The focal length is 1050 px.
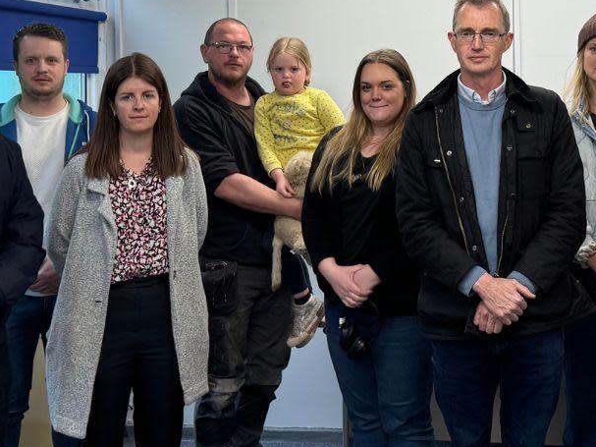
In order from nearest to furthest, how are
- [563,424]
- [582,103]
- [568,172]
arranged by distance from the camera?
[568,172], [582,103], [563,424]

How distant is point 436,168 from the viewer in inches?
113

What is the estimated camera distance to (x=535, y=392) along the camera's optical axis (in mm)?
2840

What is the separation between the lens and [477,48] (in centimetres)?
286

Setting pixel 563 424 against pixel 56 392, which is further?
pixel 563 424

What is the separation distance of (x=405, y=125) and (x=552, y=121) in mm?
413

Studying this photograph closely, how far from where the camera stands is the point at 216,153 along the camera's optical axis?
3599mm

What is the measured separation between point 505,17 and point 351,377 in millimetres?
1198

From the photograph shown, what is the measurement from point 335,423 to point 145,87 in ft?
8.49

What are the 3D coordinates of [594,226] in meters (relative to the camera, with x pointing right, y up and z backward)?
(0.95, -0.01, -3.29)

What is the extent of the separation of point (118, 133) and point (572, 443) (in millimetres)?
1875

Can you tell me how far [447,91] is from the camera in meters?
2.93

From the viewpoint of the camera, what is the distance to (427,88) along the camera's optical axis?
5.09m

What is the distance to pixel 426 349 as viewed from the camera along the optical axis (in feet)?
10.2

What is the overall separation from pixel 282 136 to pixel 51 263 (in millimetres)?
887

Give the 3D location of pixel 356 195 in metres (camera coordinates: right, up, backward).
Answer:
(0.18, 0.09, -3.15)

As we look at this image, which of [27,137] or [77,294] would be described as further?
[27,137]

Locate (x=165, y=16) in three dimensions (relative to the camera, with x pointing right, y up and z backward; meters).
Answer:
(-0.65, 1.03, -5.34)

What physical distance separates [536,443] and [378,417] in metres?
0.59

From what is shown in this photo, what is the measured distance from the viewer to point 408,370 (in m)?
3.12

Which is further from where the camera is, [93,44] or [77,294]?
[93,44]

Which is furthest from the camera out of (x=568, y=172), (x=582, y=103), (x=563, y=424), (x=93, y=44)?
(x=93, y=44)

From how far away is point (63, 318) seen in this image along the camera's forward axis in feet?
10.3
